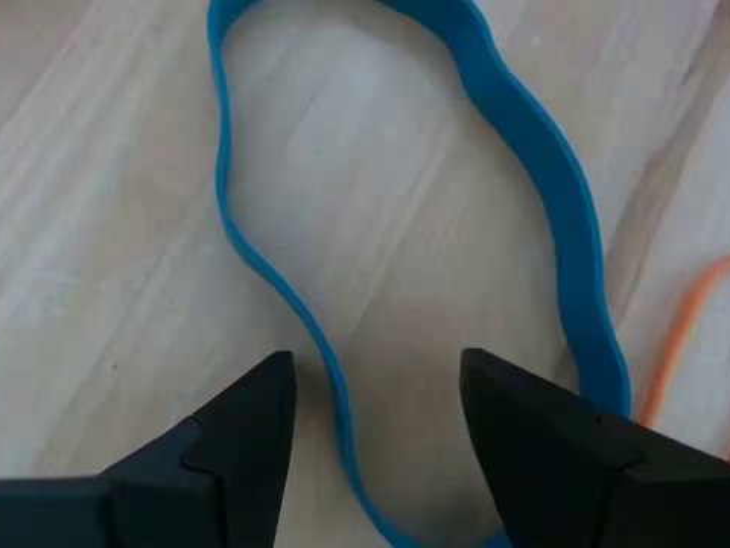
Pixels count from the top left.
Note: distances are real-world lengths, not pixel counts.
line length the spot at (647, 454) to the spot at (225, 165): 9.0 centimetres
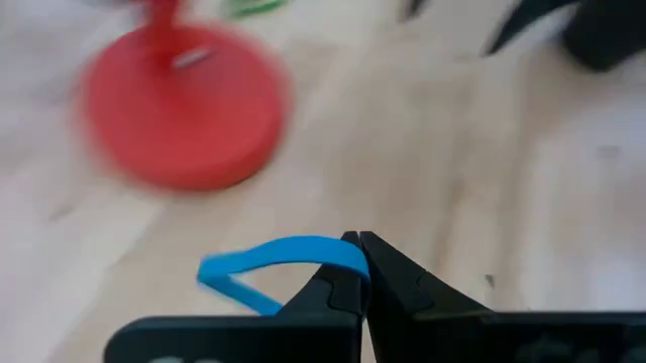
line length the spot at (46, 270) to the spot at (624, 31): 52.4 centimetres
